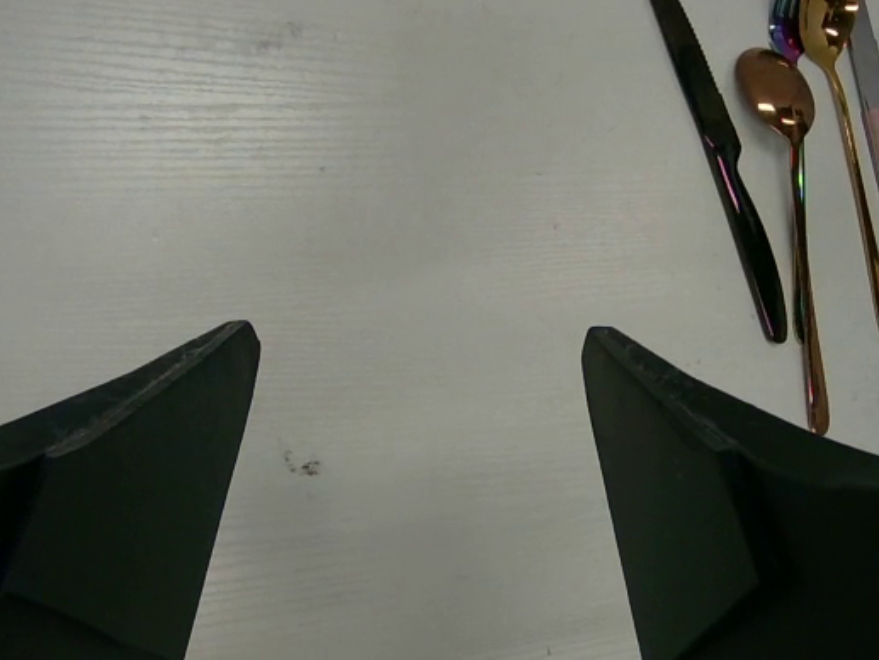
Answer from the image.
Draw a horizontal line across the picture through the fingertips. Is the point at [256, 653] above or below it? below
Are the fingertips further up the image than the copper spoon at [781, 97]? no
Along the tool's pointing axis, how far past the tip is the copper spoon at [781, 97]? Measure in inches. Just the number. 7.8
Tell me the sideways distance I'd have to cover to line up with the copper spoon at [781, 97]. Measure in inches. right by 7.0
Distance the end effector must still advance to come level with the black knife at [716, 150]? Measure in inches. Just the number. 7.0
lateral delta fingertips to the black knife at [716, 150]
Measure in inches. right by 5.6
